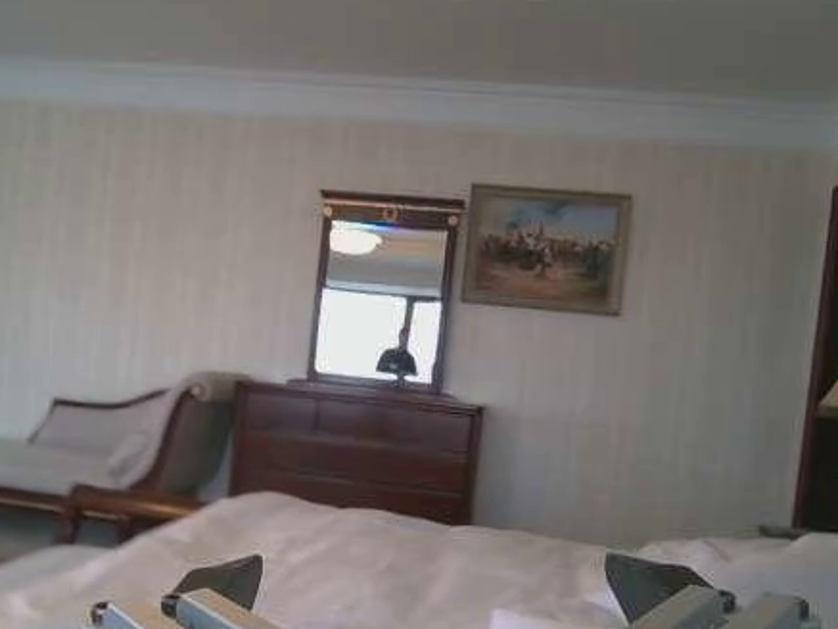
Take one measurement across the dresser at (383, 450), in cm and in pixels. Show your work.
True size ≈ 109.5 cm
Edge pixels: (235, 430), (477, 463)
Size in pixels = √((477 − 235)² + (463 − 430)²) = 244 px
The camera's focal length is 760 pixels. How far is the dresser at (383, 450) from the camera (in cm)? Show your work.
Distance = focal length × true size ÷ size in pixels = 760 × 109.5 ÷ 244 = 341.1 cm
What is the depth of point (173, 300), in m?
3.905
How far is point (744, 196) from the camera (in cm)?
355.4
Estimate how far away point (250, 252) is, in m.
3.852
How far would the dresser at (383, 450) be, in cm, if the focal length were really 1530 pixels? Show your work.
Distance = focal length × true size ÷ size in pixels = 1530 × 109.5 ÷ 244 = 686.6 cm
